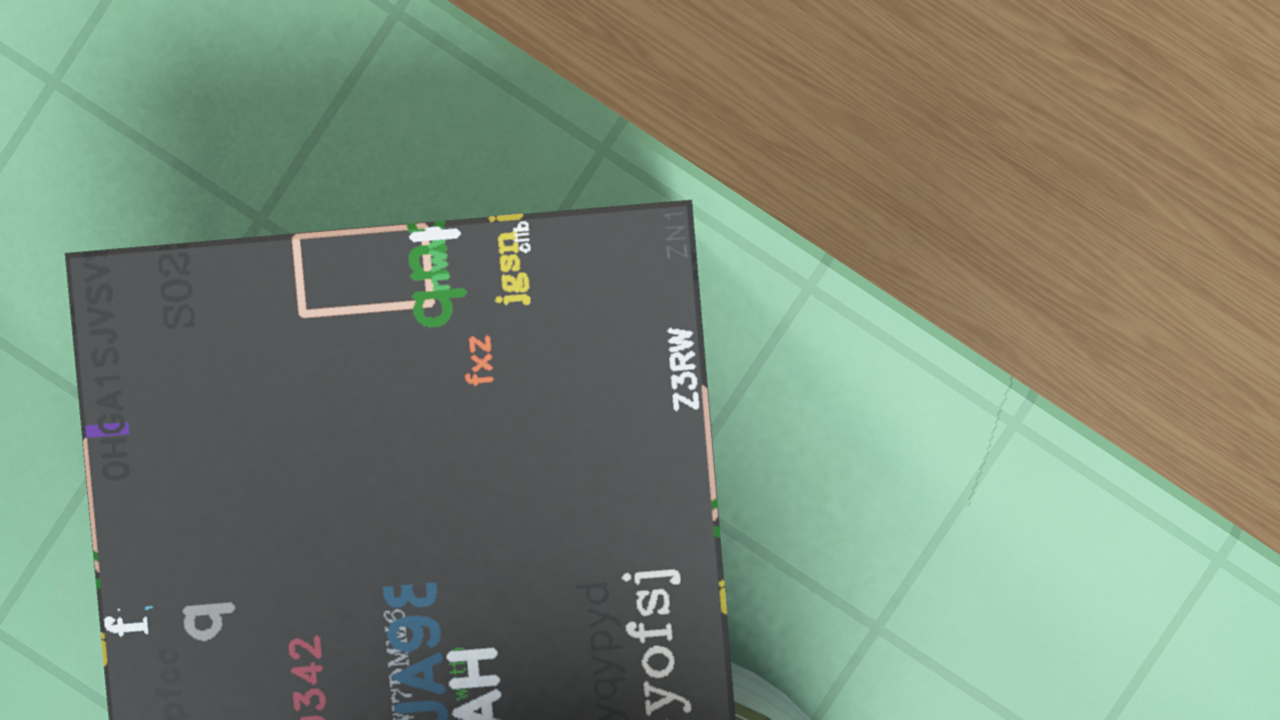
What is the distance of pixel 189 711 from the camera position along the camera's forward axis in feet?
0.971

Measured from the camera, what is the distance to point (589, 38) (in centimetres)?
133.1

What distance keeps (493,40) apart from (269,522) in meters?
0.140

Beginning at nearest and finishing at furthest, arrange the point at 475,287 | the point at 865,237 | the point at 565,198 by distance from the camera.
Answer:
the point at 475,287 < the point at 565,198 < the point at 865,237

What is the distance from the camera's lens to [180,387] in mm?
294

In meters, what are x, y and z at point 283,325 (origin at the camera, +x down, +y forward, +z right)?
(-0.004, 0.294, -0.045)

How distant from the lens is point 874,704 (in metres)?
0.414

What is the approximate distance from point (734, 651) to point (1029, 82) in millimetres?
963

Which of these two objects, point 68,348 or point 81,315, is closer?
point 81,315

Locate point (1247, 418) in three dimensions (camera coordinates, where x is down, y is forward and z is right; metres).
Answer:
(0.034, 1.338, 0.350)

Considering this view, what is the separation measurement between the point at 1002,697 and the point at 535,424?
0.152 m

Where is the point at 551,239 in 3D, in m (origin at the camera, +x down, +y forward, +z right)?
(-0.015, 0.293, -0.011)

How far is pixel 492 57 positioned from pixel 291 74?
0.036 meters

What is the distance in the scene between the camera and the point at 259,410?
0.294 metres

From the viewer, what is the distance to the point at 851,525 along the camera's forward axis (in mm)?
413

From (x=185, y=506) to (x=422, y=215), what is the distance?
0.413 feet

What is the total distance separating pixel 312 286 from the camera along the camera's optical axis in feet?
0.964

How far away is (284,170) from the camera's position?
41.1cm

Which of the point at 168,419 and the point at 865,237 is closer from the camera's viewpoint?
the point at 168,419

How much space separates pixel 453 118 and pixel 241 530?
0.438 ft

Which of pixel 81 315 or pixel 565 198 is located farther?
pixel 565 198

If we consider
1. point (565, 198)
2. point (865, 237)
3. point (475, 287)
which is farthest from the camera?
point (865, 237)

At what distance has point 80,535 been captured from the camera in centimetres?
41.4
